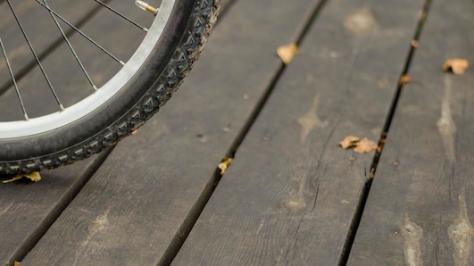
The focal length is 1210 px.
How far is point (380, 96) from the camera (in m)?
1.76
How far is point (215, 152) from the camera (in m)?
1.62
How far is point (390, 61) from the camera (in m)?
1.86
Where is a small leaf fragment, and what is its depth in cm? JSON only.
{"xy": [26, 176], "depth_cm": 154.5}
